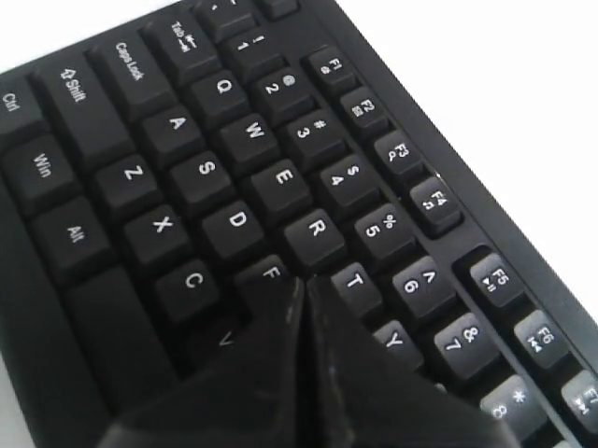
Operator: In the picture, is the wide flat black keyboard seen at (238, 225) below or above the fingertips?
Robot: above
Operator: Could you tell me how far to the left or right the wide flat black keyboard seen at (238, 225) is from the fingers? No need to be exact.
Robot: left: 2 centimeters
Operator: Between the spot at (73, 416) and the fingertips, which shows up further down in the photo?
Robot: the spot at (73, 416)
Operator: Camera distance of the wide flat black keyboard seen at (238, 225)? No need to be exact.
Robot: 13 centimeters
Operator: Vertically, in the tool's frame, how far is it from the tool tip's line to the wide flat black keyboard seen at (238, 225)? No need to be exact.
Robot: up: 2 centimeters
